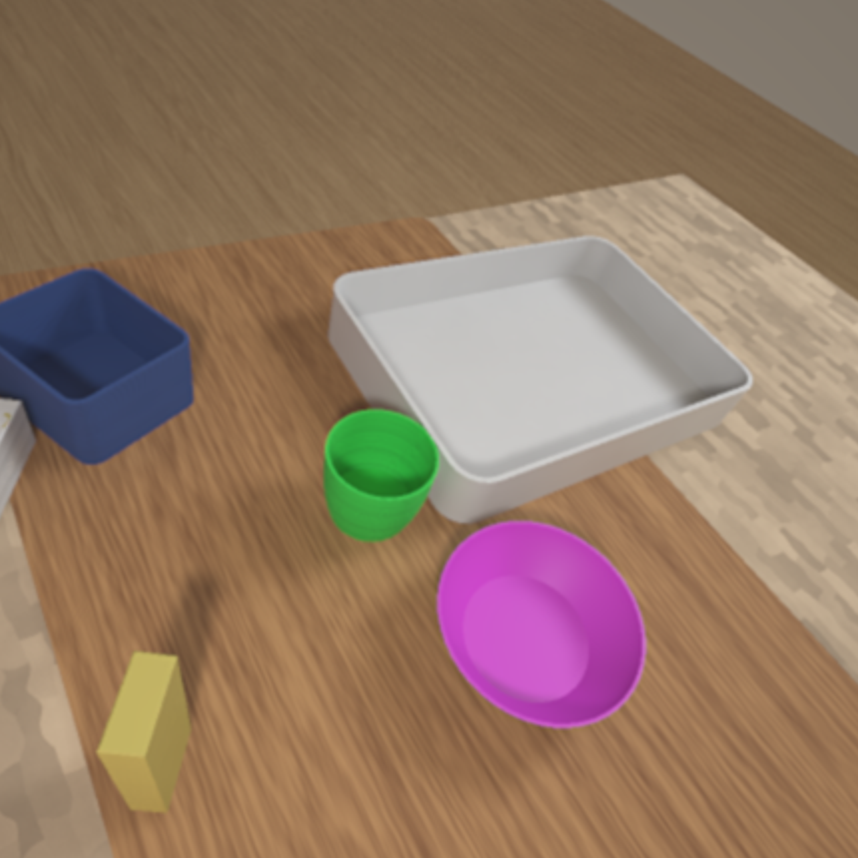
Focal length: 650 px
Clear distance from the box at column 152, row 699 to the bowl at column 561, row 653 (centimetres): 13.4 cm
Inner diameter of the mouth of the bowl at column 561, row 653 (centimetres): 12.5 cm
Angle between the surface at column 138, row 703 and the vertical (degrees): 90 degrees
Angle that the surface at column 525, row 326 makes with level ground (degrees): 0 degrees
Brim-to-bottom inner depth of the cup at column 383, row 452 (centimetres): 5.4 cm
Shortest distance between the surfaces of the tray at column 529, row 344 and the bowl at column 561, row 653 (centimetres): 2.4 cm
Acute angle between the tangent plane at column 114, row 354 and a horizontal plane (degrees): 1 degree
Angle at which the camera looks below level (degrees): 47 degrees
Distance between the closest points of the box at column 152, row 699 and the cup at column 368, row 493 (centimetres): 13.6 cm
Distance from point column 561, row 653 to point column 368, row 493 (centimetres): 16.3 cm
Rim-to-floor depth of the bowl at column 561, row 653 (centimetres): 3.1 cm
